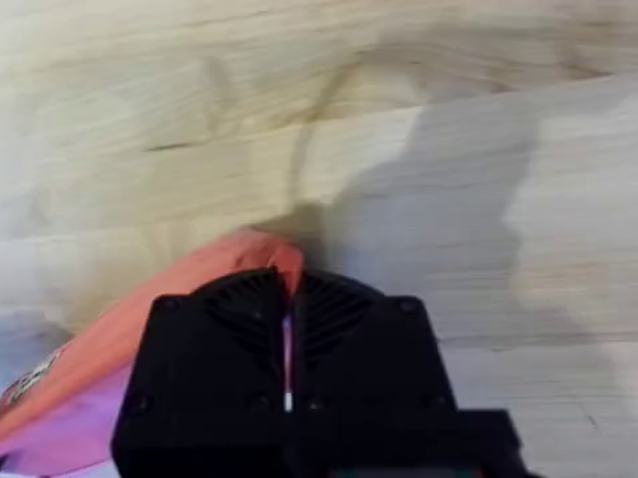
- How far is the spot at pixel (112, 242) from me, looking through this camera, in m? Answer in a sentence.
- That's 0.307 m.
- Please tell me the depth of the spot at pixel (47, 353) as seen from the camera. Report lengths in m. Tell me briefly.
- Maybe 0.330 m.
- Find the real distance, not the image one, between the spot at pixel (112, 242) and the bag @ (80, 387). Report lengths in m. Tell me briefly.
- About 0.097 m.
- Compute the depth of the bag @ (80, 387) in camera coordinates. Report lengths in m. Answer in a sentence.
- It's 0.246 m away.
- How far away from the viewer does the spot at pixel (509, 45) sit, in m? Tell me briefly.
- Estimated at 0.255 m.
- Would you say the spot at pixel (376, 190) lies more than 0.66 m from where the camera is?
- no
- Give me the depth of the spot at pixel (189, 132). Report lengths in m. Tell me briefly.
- 0.287 m, roughly.
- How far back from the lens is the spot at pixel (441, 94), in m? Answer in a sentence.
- I'd say 0.263 m.
